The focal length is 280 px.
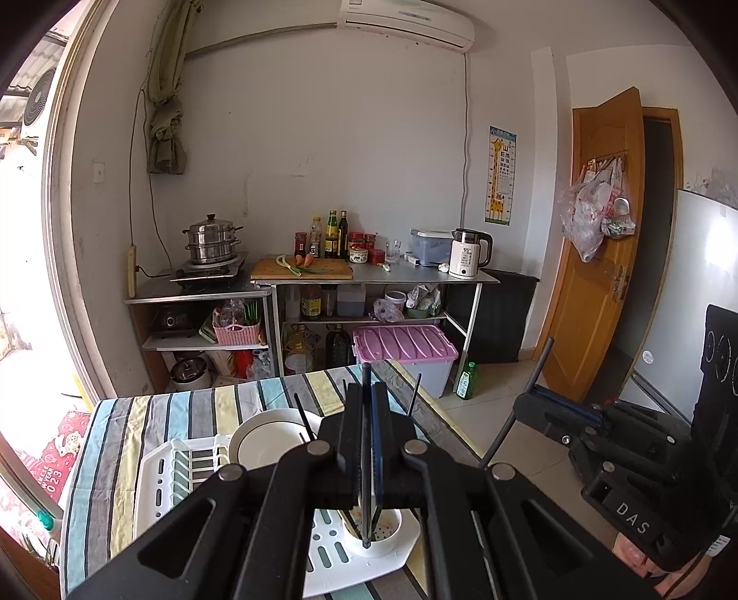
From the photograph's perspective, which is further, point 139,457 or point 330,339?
point 330,339

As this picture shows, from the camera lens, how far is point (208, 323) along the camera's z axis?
119.7cm

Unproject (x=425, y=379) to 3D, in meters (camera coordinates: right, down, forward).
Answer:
(0.316, 0.323, 1.432)

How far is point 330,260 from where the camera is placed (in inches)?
55.63

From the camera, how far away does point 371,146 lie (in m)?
1.355

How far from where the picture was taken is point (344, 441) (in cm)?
8.0

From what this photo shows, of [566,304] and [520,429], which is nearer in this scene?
[520,429]

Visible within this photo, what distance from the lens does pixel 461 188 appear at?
154.6 centimetres

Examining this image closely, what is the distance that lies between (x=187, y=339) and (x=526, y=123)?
8.123 feet

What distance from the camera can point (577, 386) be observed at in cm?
126.0

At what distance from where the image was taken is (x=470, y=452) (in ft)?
1.386

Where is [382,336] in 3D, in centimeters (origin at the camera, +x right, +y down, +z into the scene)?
(9.8, 10.2, 154.5)

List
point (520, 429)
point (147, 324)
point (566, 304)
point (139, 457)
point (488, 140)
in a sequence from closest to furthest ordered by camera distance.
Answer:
point (139, 457) → point (147, 324) → point (520, 429) → point (488, 140) → point (566, 304)

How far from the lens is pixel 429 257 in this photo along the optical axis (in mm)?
1463

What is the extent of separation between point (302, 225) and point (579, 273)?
1.705m

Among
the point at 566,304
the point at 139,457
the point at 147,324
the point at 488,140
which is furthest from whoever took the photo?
the point at 566,304

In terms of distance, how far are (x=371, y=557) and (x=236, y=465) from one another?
308mm

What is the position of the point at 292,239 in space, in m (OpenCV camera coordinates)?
(-0.391, -0.422, 1.473)

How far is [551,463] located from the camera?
1067 millimetres

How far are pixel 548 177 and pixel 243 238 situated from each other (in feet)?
6.449

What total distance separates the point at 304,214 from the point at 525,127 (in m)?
1.644

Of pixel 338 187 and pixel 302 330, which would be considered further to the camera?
pixel 302 330

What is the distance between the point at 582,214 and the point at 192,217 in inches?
79.77
